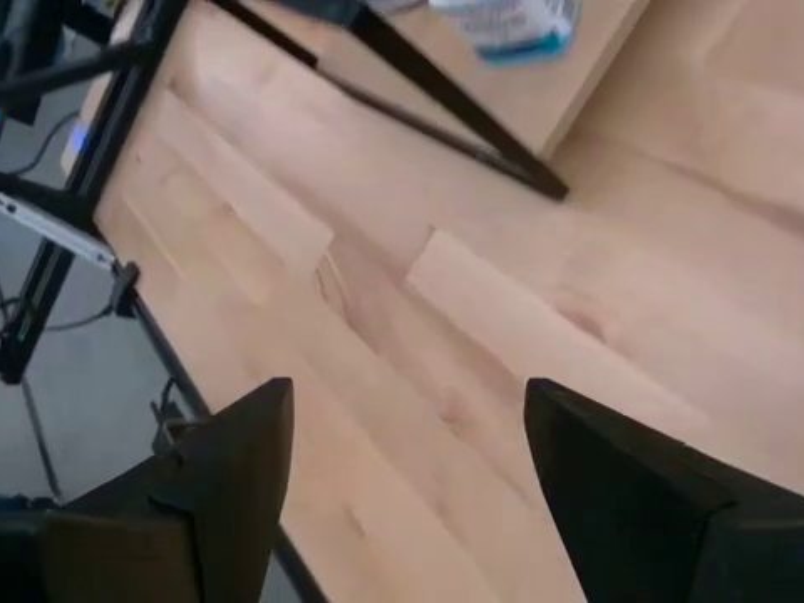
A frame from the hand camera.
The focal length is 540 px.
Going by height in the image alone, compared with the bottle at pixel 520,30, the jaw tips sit lower.
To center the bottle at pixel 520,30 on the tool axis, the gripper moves 2.5 inches to the right and 3.5 inches up.
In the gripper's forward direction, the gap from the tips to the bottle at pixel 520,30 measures 7.6 inches.
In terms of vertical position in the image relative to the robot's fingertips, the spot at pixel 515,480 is further down.
